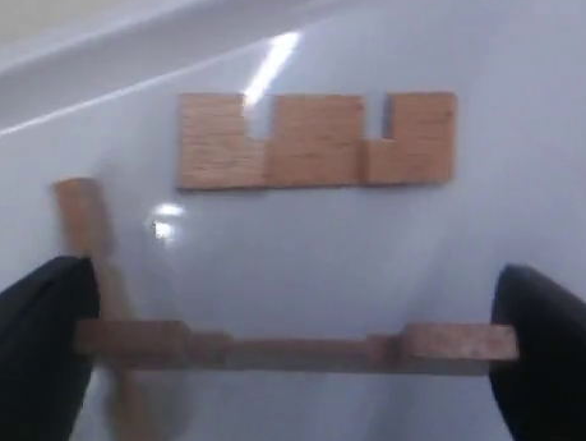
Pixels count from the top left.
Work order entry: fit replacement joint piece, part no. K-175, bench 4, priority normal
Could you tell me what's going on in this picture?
Two dark gripper fingers are at the ends of a brown wooden piece, with two more wooden pieces, one of them notched, on a shiny pale surface.

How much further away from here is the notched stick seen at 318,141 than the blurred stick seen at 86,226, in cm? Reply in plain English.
2.3 cm farther.

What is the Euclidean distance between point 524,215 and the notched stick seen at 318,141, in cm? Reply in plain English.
They're about 6.1 cm apart.

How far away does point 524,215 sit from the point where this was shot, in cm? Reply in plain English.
Its depth is about 17.6 cm.

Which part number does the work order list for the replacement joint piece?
The part number listed is K-175.

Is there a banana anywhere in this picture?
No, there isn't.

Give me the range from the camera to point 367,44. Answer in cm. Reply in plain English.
Somewhere near 17.2 cm.

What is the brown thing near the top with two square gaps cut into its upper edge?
A notched wooden piece

